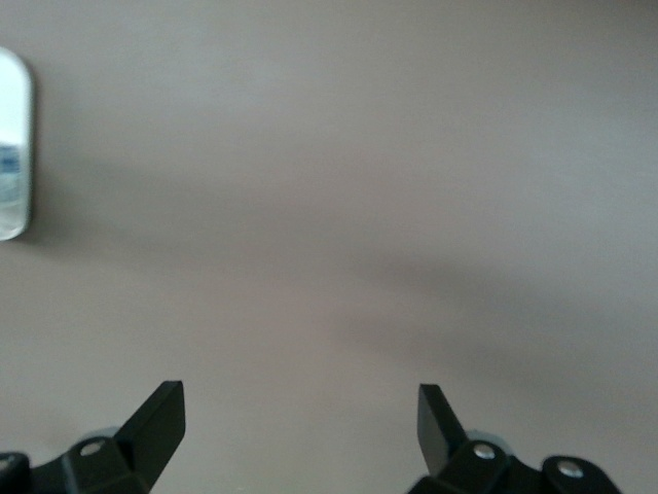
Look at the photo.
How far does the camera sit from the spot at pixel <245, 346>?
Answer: approximately 20.5 inches
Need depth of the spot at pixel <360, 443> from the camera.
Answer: approximately 21.6 inches
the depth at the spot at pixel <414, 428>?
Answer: approximately 21.3 inches
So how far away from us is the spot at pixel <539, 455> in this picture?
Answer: approximately 21.3 inches
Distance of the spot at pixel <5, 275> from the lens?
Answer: approximately 20.2 inches
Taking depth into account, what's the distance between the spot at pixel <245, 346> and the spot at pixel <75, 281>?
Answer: approximately 9.2 inches
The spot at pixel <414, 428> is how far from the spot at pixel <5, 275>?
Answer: approximately 22.7 inches
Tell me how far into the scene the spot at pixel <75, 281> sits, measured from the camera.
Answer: approximately 20.1 inches
